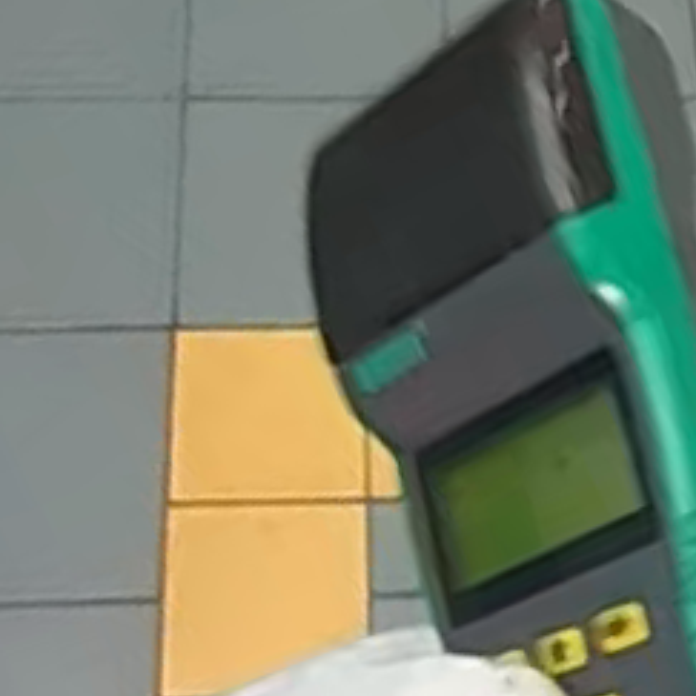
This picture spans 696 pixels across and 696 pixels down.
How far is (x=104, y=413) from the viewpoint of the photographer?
77.31 inches

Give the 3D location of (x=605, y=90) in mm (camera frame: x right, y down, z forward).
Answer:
(59, -59, 383)

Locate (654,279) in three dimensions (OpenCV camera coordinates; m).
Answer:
(0.067, -0.015, 0.364)

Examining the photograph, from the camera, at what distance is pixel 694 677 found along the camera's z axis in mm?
338

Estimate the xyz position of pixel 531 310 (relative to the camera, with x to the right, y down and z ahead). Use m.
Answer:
(0.041, -0.008, 0.377)

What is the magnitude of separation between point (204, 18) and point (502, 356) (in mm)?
1923

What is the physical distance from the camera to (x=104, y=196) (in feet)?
6.89

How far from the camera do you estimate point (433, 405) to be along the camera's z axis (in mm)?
400

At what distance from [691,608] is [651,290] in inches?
2.75

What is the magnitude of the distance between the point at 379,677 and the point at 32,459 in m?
1.64

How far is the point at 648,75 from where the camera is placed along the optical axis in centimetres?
40.3

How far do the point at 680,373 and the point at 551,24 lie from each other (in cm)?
8.9

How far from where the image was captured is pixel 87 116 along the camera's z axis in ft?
6.88

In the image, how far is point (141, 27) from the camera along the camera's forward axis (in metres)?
2.13

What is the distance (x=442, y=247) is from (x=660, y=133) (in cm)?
6.0

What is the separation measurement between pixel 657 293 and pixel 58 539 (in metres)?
1.69

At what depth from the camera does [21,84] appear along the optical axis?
2089 mm

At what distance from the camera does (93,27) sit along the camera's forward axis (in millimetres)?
2120
